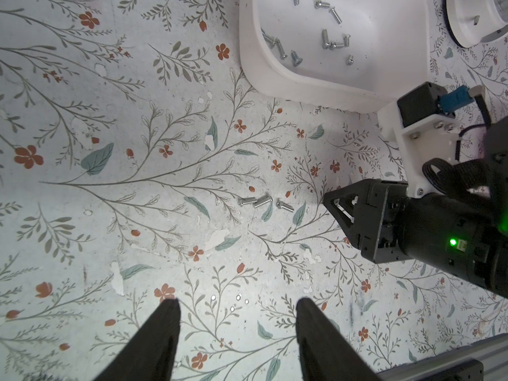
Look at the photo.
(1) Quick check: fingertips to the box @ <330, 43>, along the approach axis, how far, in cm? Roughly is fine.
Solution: The box @ <330, 43> is 27 cm ahead.
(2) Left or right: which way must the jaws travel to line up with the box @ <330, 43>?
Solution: Right, judging by the image.
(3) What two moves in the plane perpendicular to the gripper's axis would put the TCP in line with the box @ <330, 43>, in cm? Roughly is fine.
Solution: Shift 12 cm right and 12 cm up.
